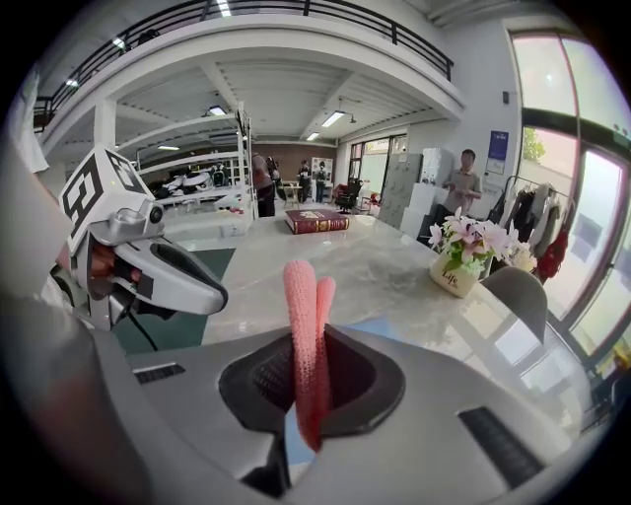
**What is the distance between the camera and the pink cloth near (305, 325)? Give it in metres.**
0.08

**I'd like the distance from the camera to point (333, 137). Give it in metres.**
4.80

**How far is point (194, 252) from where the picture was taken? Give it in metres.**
1.80

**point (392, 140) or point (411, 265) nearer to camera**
point (411, 265)

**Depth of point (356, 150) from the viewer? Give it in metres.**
4.59

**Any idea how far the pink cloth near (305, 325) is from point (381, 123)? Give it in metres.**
5.05

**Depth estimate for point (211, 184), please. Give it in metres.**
1.70

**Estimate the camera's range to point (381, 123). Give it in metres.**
3.19

